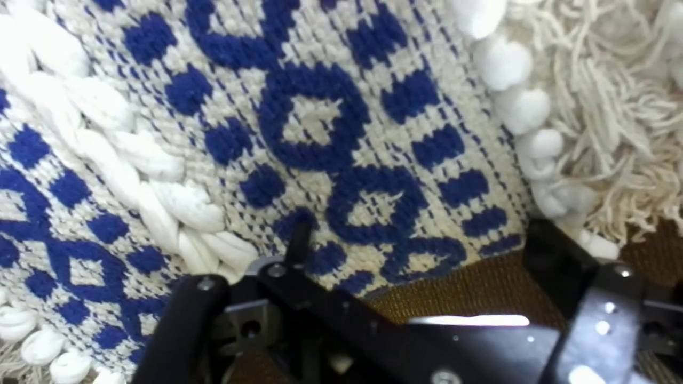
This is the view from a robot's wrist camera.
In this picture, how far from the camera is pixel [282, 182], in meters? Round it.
0.15 meters

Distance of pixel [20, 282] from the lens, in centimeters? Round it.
20 centimeters

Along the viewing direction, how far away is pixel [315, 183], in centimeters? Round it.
15 centimeters

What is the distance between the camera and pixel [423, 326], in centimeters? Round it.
9 centimeters

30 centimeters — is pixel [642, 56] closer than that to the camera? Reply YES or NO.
YES

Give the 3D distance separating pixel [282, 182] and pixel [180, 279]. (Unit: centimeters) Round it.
8 centimeters

